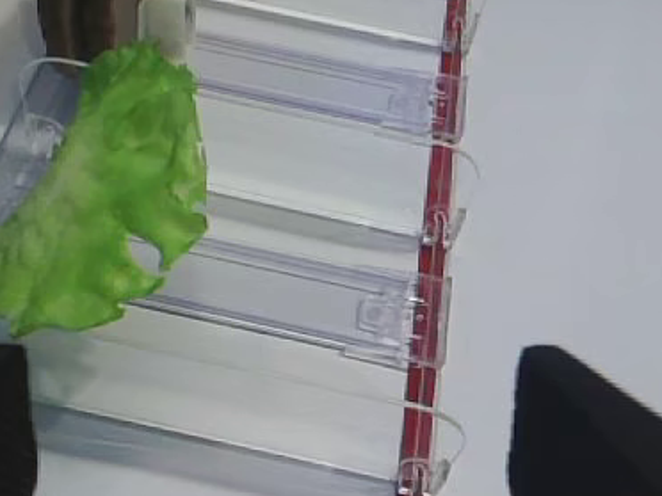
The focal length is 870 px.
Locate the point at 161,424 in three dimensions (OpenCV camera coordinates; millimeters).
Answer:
(-58, 60, 297)

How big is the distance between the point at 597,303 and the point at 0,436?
28.7cm

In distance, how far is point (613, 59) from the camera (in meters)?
0.44

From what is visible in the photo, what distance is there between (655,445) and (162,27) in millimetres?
316

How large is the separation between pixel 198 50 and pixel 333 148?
0.08 metres

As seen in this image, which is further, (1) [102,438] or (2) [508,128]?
(2) [508,128]

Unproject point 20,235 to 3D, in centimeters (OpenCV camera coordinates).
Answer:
(-9.8, -0.4, 27.0)

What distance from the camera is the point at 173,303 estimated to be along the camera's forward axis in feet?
1.06

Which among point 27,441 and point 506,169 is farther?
point 506,169

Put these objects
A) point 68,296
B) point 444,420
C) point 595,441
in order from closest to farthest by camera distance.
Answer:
point 595,441 < point 68,296 < point 444,420

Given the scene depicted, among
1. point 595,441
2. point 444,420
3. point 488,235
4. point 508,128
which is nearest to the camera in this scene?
point 595,441

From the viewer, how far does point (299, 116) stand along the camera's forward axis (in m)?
0.39

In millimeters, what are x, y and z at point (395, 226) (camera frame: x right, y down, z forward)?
(27, -9, 360)

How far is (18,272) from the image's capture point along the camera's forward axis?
0.857ft

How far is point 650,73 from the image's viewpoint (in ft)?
1.44

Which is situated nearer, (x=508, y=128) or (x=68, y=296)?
(x=68, y=296)

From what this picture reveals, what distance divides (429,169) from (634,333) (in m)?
0.10

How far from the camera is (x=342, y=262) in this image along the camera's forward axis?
1.135 feet

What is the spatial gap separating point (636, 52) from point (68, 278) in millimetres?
321

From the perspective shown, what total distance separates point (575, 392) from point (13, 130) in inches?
12.15

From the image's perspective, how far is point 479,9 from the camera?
0.45m

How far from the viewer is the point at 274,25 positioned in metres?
0.42

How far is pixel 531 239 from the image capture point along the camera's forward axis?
36.7cm
